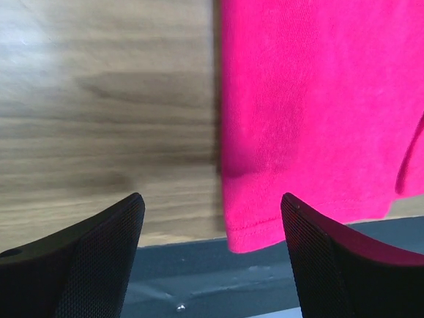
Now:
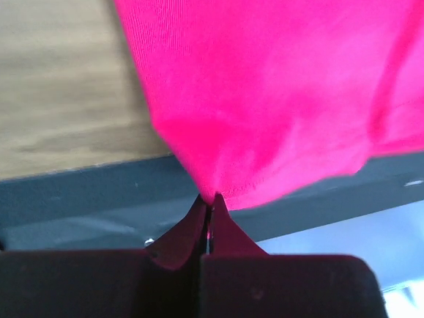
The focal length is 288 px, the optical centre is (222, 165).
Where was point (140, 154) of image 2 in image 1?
[194, 238]
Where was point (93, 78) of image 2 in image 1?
[179, 188]
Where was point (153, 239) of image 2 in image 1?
[184, 306]
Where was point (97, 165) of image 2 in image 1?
[161, 244]
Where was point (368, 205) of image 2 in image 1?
hidden
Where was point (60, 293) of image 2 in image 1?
on the gripper
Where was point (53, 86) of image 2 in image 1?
[152, 193]
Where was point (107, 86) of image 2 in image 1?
[186, 194]
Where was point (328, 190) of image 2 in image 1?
hidden
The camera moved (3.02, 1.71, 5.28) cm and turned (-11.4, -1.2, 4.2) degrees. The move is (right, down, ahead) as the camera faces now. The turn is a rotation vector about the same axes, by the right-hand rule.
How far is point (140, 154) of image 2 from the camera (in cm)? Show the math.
Same point in image 1: (194, 238)
Lens distortion: small
With the camera's turn undone = (194, 238) rotated by (11.4, 1.2, -4.2) degrees = (204, 181)
Parallax in x = 204 - 140 = 64 px
Pixels from centre = 204 - 222 = -18 px
Depth = (focal length · move right - pixels from centre · move ahead) / parallax = (288 · 3.02 - (-18) · 5.28) / 64 = (869.76 - (-95.04)) / 64 = 964.8 / 64 = 15.1 cm
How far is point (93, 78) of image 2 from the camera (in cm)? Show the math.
Same point in image 1: (179, 188)
Lens distortion: small
With the camera's turn undone = (179, 188) rotated by (11.4, 1.2, -4.2) degrees = (185, 133)
Parallax in x = 185 - 93 = 92 px
Pixels from centre = 185 - 222 = -37 px
Depth = (focal length · move right - pixels from centre · move ahead) / parallax = (288 · 3.02 - (-37) · 5.28) / 92 = (869.76 - (-195.36)) / 92 = 1065.12 / 92 = 11.6 cm
